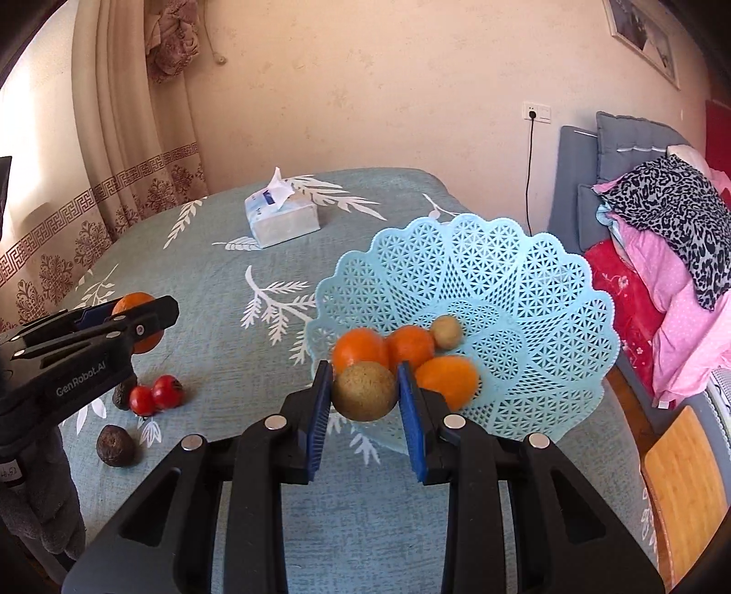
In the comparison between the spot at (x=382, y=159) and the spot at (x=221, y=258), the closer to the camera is the spot at (x=221, y=258).
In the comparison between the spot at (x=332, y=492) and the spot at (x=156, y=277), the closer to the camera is the spot at (x=332, y=492).
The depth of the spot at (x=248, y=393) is 199 mm.
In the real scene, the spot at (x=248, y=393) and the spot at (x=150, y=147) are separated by 889 mm, point to point.
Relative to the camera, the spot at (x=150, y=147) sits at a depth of 595 mm.
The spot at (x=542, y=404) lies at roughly 139 mm from the camera.
